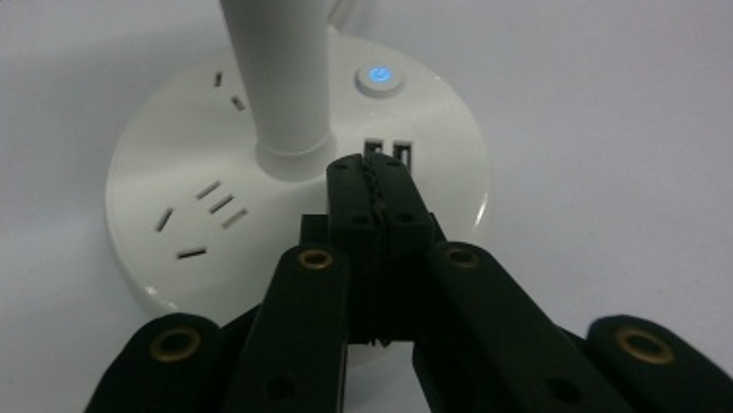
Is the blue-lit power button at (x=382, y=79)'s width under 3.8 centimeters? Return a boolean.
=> True
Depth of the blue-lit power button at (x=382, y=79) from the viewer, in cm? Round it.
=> 14
